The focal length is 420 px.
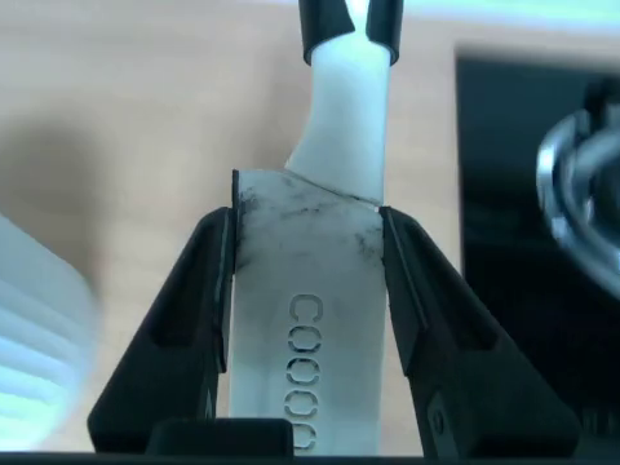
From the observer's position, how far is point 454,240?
37.0cm

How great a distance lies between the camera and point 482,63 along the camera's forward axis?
43.3 centimetres

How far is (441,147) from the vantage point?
0.406 metres

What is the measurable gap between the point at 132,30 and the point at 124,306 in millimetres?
339

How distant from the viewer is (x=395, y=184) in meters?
0.389

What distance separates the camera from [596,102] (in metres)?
0.414

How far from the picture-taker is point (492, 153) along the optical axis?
0.395m

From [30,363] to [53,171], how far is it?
21.3cm

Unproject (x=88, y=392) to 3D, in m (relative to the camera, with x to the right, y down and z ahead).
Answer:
(-0.164, 0.119, 0.299)

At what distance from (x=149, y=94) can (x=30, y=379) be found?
1.001 feet

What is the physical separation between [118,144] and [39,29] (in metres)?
0.231

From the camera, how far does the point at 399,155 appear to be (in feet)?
1.324

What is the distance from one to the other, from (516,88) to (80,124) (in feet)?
1.434

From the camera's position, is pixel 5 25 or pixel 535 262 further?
pixel 5 25

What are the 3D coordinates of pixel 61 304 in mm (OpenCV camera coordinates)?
(-168, 49, 271)

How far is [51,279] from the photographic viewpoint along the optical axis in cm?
26.4

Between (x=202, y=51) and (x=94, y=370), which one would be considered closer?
(x=94, y=370)

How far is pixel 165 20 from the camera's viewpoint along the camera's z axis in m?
0.482

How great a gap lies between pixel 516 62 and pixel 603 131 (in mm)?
105

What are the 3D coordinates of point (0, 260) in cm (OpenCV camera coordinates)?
(-17.0, 1.5, 21.8)
